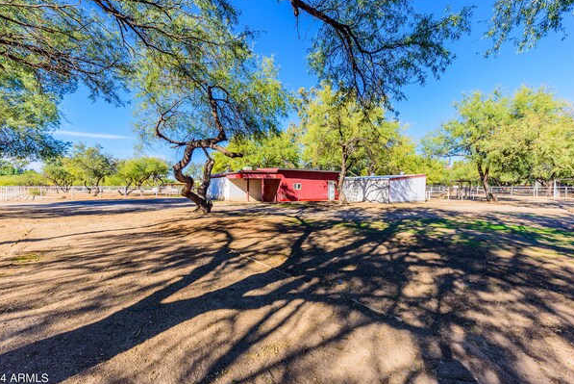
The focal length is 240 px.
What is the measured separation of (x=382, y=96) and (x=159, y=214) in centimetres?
1080

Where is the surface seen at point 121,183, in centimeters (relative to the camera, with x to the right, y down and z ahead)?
(-2928, -154, 4192)

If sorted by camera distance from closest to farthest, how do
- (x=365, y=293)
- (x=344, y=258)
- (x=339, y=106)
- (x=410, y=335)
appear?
(x=410, y=335) < (x=365, y=293) < (x=344, y=258) < (x=339, y=106)

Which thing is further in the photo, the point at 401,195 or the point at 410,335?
the point at 401,195

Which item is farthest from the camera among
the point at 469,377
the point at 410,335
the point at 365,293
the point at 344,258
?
the point at 344,258

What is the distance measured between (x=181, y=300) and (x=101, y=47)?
6258 mm

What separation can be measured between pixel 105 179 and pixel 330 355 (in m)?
51.8

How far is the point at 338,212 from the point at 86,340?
12148 mm

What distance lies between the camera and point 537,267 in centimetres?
431

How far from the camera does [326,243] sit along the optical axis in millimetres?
5991

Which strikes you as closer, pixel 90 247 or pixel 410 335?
pixel 410 335

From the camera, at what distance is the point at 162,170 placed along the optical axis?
3683 centimetres

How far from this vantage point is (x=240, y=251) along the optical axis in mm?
5235

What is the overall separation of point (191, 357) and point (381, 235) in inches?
242

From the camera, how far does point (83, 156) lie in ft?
101

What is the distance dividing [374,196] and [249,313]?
846 inches

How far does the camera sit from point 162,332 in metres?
2.39

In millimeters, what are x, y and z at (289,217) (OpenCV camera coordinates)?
(137, 1170, 10701)

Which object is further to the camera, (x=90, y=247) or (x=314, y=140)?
(x=314, y=140)

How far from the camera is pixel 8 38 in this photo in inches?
179

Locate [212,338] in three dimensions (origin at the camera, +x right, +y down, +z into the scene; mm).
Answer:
(-731, 1427, 2318)

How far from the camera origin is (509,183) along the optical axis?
4743cm

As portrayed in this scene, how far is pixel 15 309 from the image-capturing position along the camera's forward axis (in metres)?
2.70
